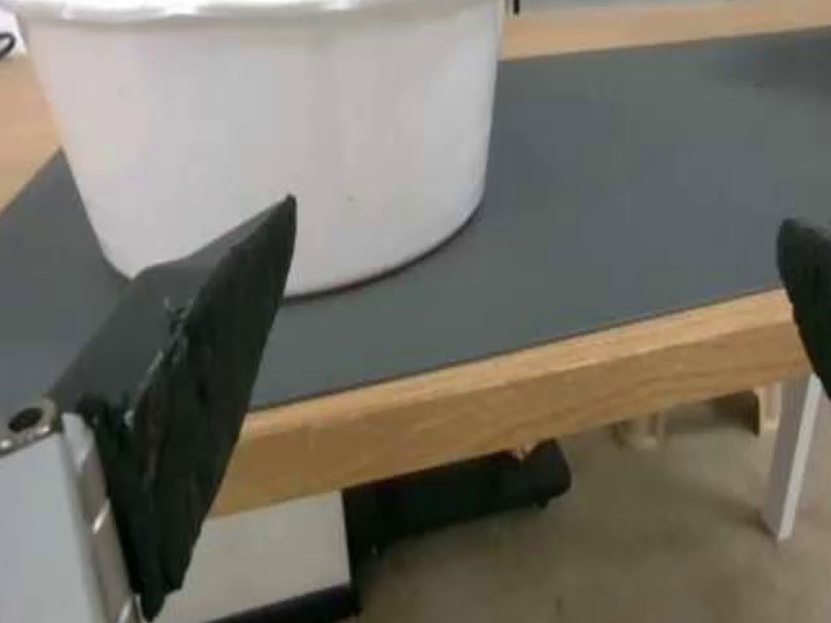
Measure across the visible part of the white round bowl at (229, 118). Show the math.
True span ≈ 18.3 cm
Opposite edges: (54, 118), (491, 120)
Span in the image = √((491 - 54)² + (120 - 118)²) = 437 px
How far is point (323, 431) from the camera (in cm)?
22.3
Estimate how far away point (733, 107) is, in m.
0.458
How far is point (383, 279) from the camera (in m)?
0.278
